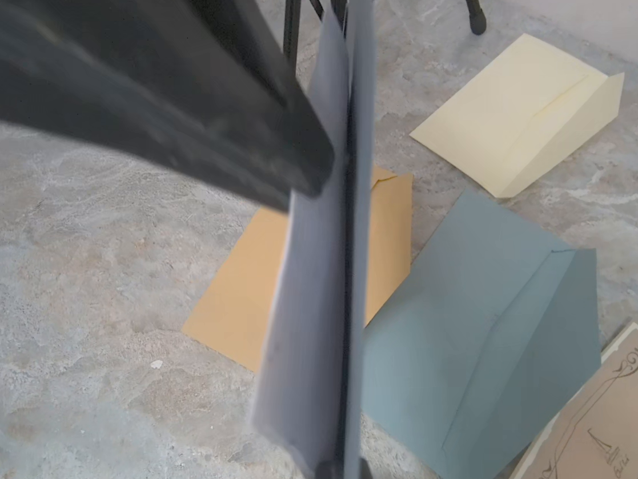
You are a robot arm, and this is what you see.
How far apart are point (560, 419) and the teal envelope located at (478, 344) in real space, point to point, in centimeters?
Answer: 7.4 cm.
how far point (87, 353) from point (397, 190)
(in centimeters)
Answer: 30.6 cm.
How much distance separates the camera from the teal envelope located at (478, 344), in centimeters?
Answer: 30.3 cm.
